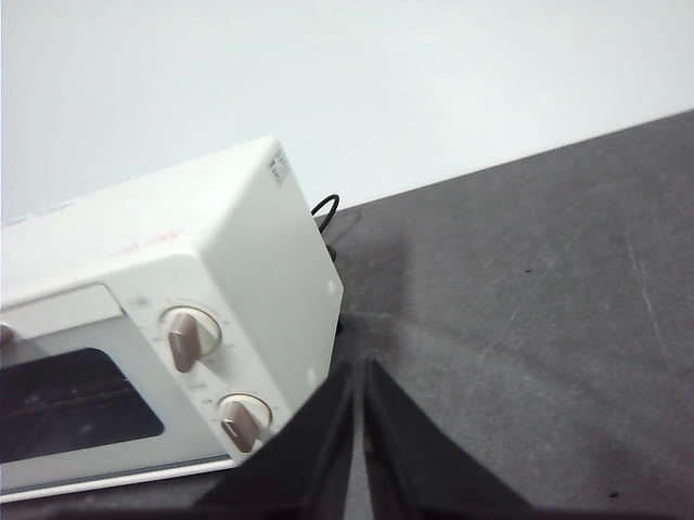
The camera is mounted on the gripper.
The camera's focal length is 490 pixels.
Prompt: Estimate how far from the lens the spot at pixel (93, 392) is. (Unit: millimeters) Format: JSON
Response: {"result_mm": 347}

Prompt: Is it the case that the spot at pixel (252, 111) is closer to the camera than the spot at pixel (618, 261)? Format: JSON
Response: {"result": false}

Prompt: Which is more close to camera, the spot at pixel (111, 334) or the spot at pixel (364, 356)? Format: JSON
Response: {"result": "spot at pixel (111, 334)"}

